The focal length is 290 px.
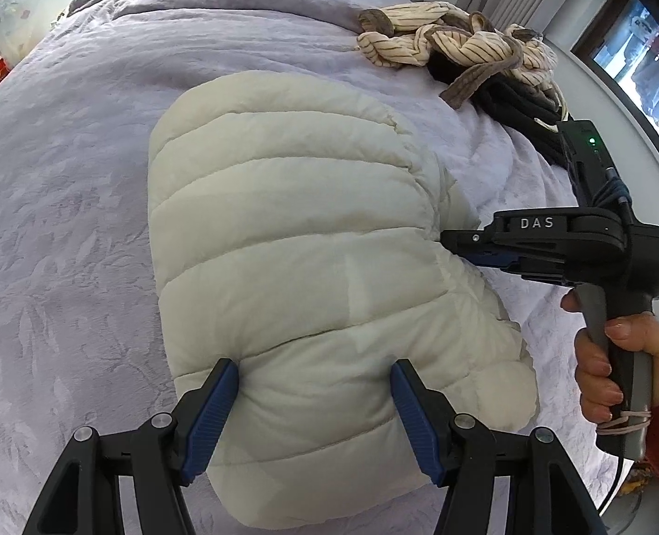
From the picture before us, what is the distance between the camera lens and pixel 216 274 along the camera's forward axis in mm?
124

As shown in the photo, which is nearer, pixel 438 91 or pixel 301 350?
pixel 301 350

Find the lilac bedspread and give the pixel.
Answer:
(55, 231)

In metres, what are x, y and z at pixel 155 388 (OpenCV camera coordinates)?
(-0.111, 0.076, 0.149)

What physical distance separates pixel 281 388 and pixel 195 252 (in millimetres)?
76

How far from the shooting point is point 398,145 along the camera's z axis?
0.164m

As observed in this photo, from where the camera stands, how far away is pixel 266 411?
4.42 inches

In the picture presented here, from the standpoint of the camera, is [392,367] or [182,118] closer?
[392,367]

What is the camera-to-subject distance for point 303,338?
0.121m

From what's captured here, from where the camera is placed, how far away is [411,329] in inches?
5.14

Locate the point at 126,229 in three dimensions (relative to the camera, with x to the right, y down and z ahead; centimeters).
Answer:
(-16.3, -3.4, 19.0)

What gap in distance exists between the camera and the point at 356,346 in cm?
12.1

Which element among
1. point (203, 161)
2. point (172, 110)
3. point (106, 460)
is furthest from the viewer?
point (172, 110)

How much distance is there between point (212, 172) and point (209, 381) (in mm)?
102

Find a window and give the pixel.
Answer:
(640, 64)

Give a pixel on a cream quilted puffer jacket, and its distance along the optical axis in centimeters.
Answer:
(293, 260), 12.7 centimeters

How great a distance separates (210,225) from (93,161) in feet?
0.722

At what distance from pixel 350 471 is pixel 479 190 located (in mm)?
304

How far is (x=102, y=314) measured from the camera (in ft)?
0.516

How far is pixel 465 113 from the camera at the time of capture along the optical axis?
43.1cm
